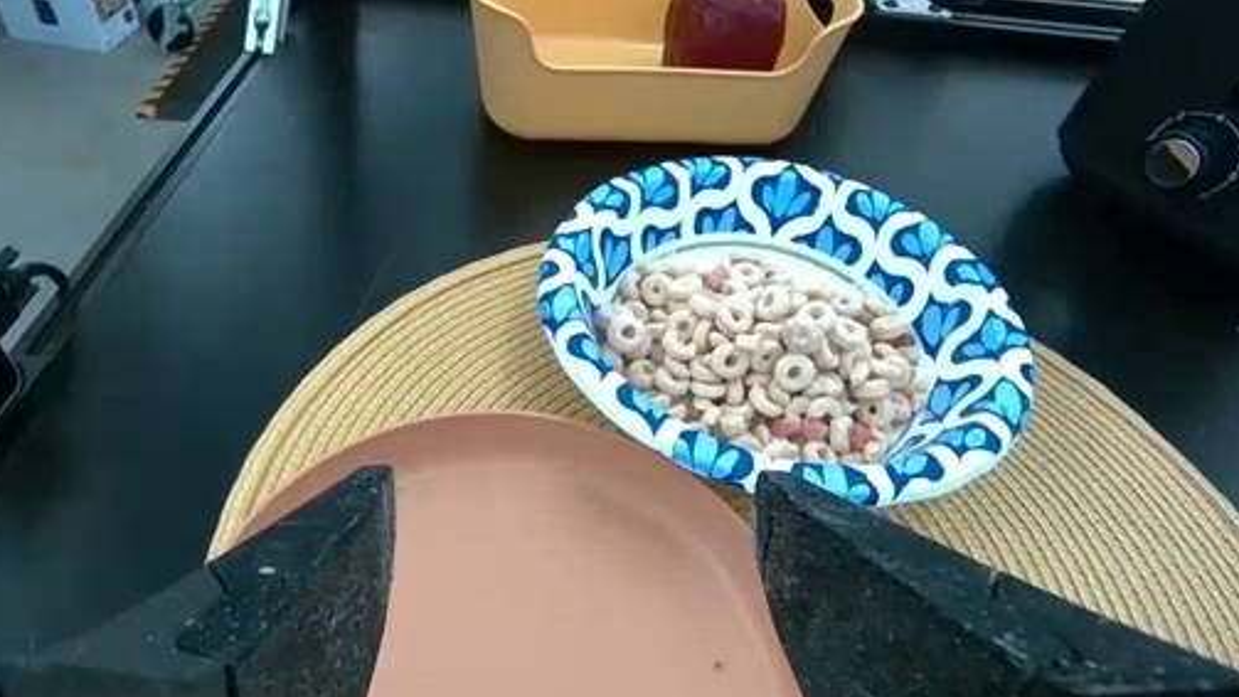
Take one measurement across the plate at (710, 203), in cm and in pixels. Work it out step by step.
Physical span: about 18.0 cm
Edge pixels: (537, 297), (1030, 359)
Span in pixels = sqrt((1030 - 537)^2 + (359 - 297)^2) = 497 px
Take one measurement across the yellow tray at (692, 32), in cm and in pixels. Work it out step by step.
Physical span: about 18.6 cm
Edge pixels: (476, 32), (846, 32)
Span in pixels = 846 - 476 = 370 px
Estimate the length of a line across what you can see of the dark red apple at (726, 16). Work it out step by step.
Physical span: about 6.2 cm
Edge pixels: (665, 13), (783, 19)
Span in pixels = sqrt((783 - 665)^2 + (19 - 13)^2) = 118 px
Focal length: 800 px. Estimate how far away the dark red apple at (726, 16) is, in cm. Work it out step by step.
Depth = focal length * physical span / span in pixels = 800 * 6.2 / 118 = 42.0 cm
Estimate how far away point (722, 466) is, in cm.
25.0
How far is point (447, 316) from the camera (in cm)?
34.9
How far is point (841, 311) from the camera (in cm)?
32.8
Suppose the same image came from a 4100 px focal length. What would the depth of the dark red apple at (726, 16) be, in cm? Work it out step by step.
Depth = focal length * physical span / span in pixels = 4100 * 6.2 / 118 = 215.4 cm
